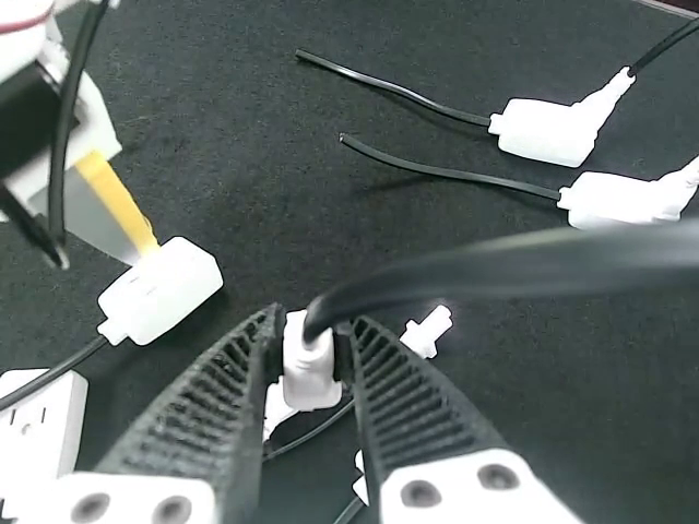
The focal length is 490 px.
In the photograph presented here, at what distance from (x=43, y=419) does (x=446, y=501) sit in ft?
0.62

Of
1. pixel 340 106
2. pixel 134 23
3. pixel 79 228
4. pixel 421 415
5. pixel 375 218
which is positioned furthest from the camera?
pixel 134 23

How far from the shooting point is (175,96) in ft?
1.00

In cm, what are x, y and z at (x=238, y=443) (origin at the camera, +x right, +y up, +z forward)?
(-1.8, -3.3, 8.6)

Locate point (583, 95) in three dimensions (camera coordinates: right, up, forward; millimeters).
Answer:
(151, 100, 313)

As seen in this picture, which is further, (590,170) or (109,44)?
(109,44)

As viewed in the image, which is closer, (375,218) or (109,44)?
(375,218)

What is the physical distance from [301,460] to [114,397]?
0.290 ft

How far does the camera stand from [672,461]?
0.21 metres

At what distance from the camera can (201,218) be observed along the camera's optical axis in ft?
0.87

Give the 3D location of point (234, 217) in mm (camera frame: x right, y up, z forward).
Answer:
(-58, 20, 266)

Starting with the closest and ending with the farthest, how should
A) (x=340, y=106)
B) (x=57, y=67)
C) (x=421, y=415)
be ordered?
(x=421, y=415), (x=57, y=67), (x=340, y=106)

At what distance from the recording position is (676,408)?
22.6cm

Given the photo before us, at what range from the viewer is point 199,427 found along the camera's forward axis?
8.9 cm

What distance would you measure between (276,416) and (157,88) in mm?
214

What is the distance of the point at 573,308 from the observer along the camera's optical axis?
0.810 ft

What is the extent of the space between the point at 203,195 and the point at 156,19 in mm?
150

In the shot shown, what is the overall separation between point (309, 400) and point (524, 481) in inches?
2.42

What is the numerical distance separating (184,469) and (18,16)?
111 mm

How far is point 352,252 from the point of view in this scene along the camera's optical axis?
0.26 m

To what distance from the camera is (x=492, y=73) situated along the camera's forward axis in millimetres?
320

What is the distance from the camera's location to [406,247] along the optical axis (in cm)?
26.1

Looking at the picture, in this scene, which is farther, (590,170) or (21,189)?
(590,170)
